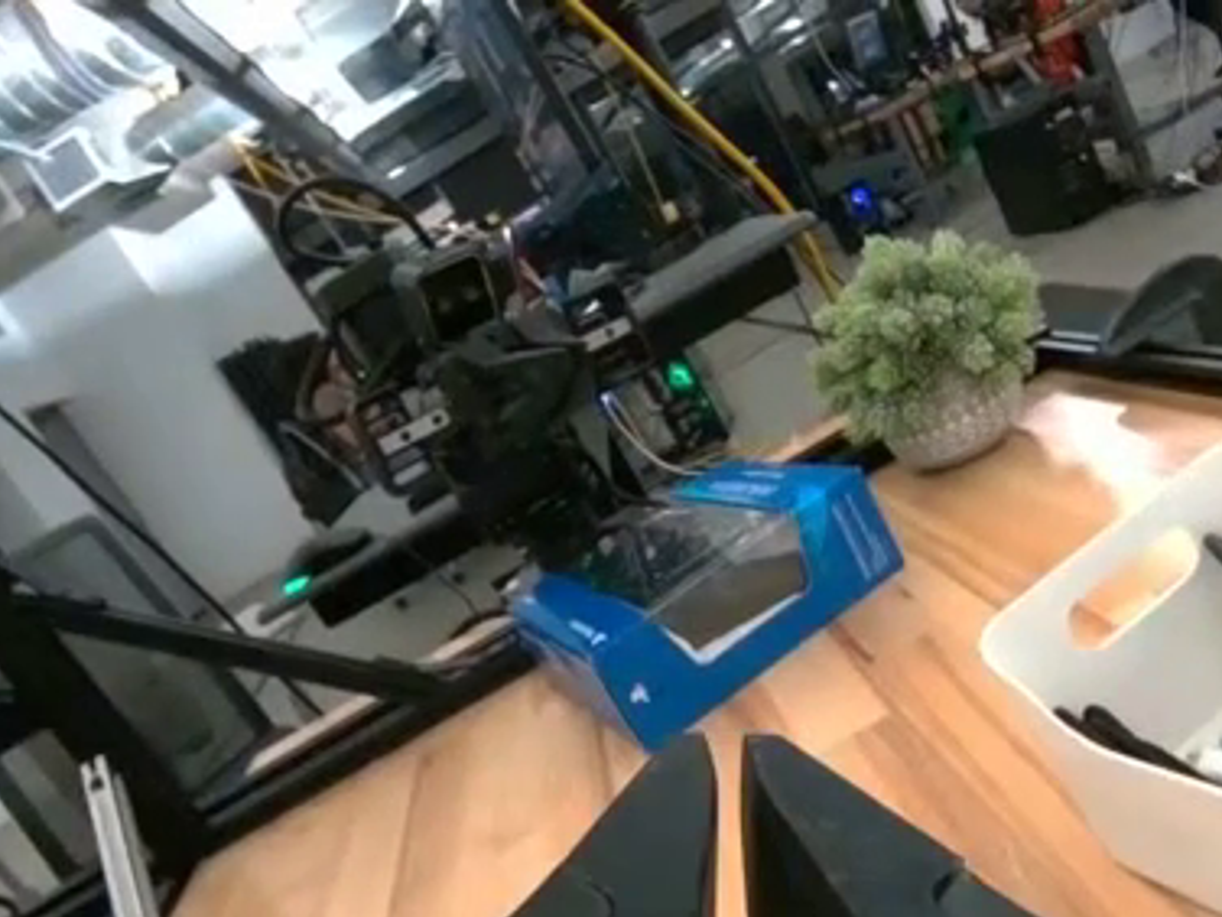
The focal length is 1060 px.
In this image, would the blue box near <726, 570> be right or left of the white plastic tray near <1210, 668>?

left

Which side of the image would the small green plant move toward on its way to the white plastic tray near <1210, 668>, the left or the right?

right

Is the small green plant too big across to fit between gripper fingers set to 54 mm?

yep

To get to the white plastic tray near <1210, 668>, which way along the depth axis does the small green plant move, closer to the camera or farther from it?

closer

